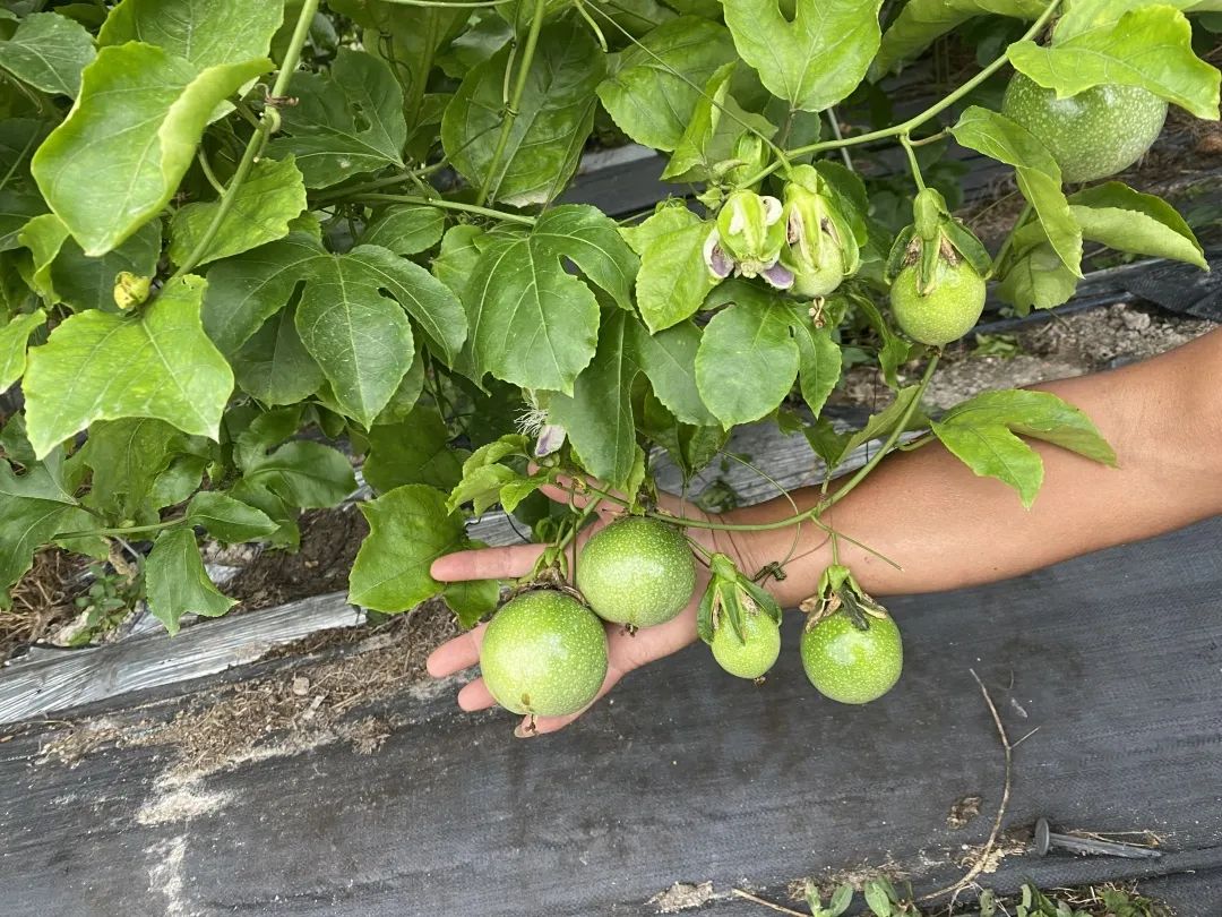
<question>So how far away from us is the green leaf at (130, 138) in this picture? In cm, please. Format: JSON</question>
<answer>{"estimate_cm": 40.6}</answer>
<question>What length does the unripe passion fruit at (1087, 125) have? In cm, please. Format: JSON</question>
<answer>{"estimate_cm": 6.7}</answer>
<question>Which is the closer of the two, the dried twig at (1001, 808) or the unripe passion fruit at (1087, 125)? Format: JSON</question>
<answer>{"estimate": "unripe passion fruit"}</answer>
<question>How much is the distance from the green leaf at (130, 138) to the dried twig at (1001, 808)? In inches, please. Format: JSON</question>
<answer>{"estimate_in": 28.8}</answer>
